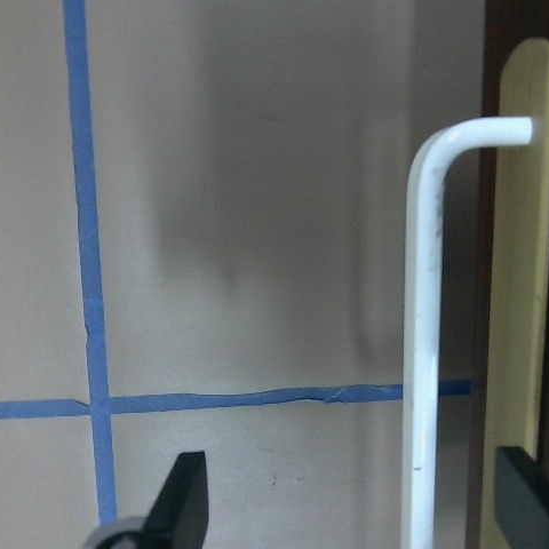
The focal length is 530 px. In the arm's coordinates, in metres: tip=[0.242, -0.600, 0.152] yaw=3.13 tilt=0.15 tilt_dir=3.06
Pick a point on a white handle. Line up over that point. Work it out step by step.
White handle: pixel (447, 143)
Going straight down, the gripper lands at: (291, 344)
Offset right in the picture ≈ 0.027 m
Offset up in the picture ≈ 0.094 m
Picture right, in the arm's axes = (cos(yaw), sin(yaw)) = (cos(3.13), sin(3.13)) = (-1.000, 0.012)
Picture up, in the arm's axes = (-sin(yaw), cos(yaw)) = (-0.012, -1.000)
Move = offset right * picture right + offset up * picture up = 0.027 * (-1.000, 0.012) + 0.094 * (-0.012, -1.000) = (-0.028, -0.094) m
Target = tip + move = (0.242, -0.600) + (-0.028, -0.094) = (0.214, -0.694) m
Length of the move = sqrt((-0.028)^2 + (-0.094)^2) = 0.098 m
Lined up before moving (within 0.02 m)? 0.098 >= 0.02, so no
